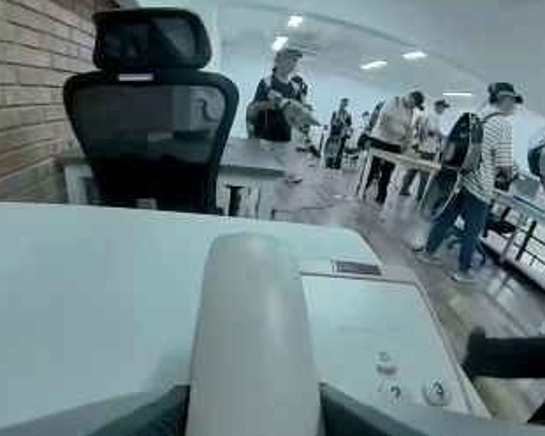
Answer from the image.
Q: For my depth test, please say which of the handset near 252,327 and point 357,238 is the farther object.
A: Farther: point 357,238
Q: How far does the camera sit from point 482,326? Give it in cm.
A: Approximately 141.4 cm.
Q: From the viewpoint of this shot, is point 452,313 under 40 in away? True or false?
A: false
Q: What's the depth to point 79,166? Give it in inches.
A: Roughly 32.3 in.
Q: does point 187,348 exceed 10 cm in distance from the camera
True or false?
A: true
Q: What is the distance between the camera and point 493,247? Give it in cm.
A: Its depth is about 239.1 cm.
